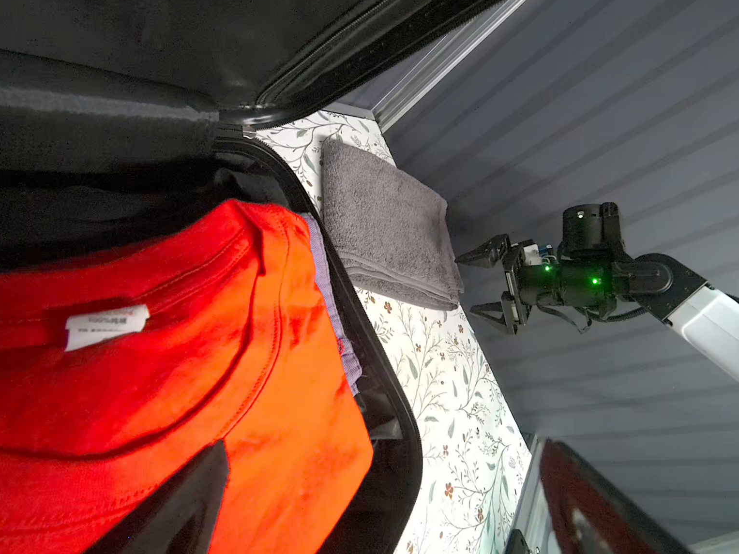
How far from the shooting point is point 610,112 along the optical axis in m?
0.490

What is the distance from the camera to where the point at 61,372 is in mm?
137

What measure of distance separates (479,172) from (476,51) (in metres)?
0.200

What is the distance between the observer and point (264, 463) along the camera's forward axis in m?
0.193

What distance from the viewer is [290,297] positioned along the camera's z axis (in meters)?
0.230

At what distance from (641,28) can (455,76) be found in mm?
284

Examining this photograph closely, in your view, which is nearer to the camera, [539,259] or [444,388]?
[539,259]

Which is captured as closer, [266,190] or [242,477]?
[242,477]

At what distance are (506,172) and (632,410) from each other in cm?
45.9

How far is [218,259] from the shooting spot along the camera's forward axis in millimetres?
191

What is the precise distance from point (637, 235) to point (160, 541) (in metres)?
0.651

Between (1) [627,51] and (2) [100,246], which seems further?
(1) [627,51]

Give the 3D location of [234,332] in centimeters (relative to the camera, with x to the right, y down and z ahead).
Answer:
(-7.7, 3.0, 19.2)

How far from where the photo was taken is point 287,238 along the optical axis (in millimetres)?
225

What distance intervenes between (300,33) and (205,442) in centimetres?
22.2

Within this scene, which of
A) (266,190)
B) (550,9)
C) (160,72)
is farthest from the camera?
(550,9)

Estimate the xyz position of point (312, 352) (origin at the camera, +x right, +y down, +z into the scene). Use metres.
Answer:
(-0.040, 0.051, 0.236)

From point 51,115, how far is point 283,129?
31.0 centimetres

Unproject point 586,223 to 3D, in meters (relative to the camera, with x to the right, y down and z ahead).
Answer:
(0.286, -0.066, 0.417)

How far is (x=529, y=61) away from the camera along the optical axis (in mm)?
542

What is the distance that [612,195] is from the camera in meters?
0.511

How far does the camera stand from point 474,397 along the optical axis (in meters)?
0.566

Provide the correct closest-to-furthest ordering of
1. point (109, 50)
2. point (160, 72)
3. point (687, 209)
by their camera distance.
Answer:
1. point (109, 50)
2. point (160, 72)
3. point (687, 209)
